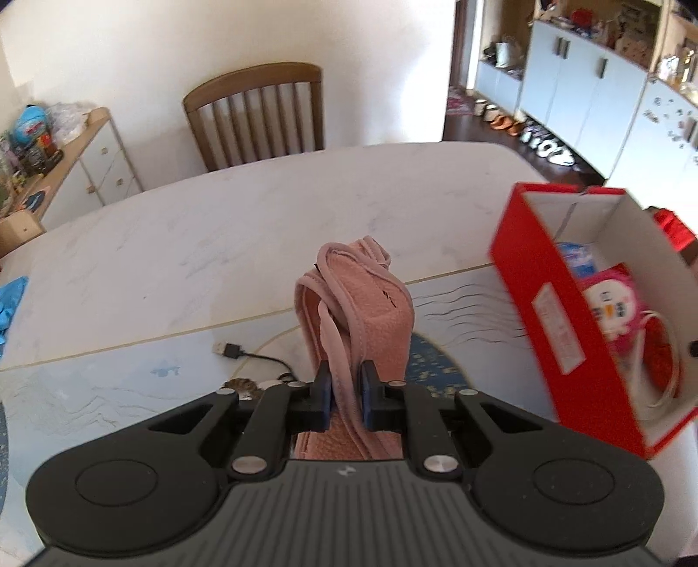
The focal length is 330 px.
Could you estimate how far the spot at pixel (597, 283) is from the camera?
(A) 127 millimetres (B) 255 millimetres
(B)
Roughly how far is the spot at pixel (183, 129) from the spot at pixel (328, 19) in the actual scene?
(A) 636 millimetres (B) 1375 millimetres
(A)
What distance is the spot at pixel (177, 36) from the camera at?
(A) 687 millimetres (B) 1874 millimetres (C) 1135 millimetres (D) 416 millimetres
(A)
